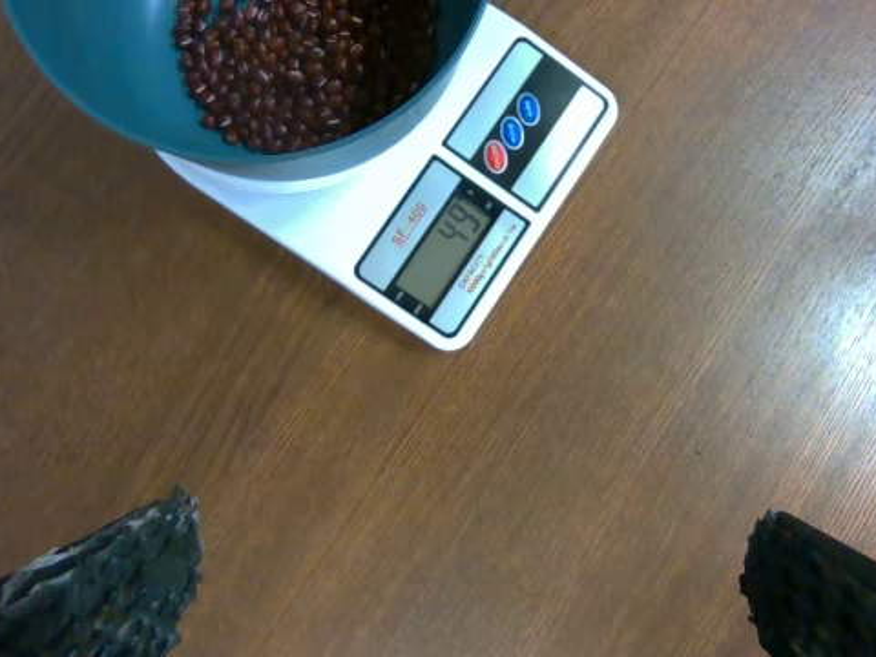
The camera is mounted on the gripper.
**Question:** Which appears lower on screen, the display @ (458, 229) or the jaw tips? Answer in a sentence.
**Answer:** In the picture, the jaw tips appear lower than the display @ (458, 229).

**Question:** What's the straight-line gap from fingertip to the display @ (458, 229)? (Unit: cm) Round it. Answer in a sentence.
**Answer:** That's about 20 centimetres.

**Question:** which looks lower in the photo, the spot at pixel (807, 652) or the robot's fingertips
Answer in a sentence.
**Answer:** The spot at pixel (807, 652) is lower in the photo.

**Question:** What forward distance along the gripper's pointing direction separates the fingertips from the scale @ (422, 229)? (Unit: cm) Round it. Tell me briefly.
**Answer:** 20 centimetres ahead.

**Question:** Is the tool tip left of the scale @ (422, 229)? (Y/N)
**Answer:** N

